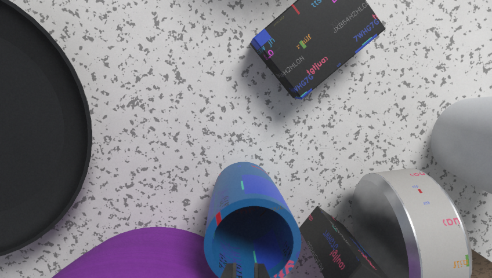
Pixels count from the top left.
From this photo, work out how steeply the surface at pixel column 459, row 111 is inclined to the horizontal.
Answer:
around 85 degrees
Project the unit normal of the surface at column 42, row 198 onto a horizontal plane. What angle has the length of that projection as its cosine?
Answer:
around 64 degrees
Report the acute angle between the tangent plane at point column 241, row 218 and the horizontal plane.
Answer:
around 86 degrees
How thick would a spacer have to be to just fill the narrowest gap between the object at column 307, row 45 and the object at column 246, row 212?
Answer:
around 0.054 metres
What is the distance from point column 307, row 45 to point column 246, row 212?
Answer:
around 0.128 metres
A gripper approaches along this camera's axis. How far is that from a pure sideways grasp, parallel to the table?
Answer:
around 80 degrees
